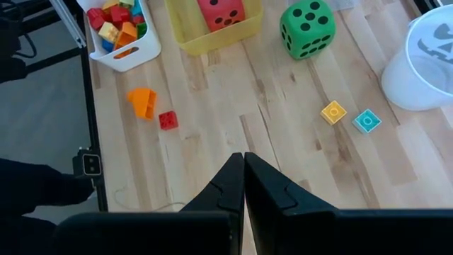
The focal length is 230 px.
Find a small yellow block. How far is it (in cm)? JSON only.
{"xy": [334, 112], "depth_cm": 42.3}
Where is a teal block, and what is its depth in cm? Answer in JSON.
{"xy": [367, 121], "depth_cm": 41.3}
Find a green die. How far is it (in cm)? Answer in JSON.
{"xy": [307, 21], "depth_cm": 40.6}
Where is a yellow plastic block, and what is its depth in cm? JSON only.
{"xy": [109, 32], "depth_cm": 50.2}
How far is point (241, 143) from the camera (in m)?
0.460
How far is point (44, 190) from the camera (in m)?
0.929
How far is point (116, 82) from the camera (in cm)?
54.3
